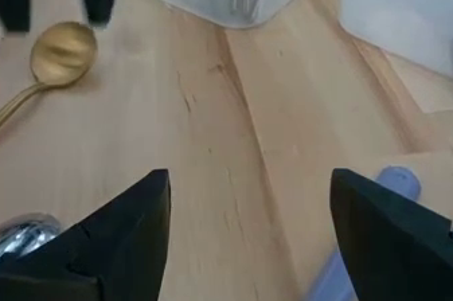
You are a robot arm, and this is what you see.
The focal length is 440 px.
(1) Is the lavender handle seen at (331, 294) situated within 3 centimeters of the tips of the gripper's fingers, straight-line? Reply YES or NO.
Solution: NO.
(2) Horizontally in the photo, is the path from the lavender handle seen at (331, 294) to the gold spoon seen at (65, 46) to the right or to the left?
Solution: Left.
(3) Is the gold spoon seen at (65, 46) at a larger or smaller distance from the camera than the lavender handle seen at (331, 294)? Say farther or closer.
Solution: Farther.
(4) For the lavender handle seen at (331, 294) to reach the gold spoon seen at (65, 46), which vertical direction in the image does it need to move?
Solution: Up.
